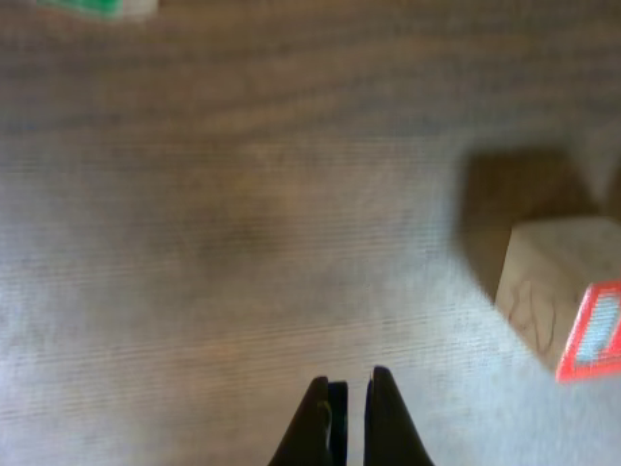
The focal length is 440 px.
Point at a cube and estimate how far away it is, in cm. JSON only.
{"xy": [596, 284], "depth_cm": 9.9}
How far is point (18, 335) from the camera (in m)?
0.106
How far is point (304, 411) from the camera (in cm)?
7.7
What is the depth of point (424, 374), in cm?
14.4
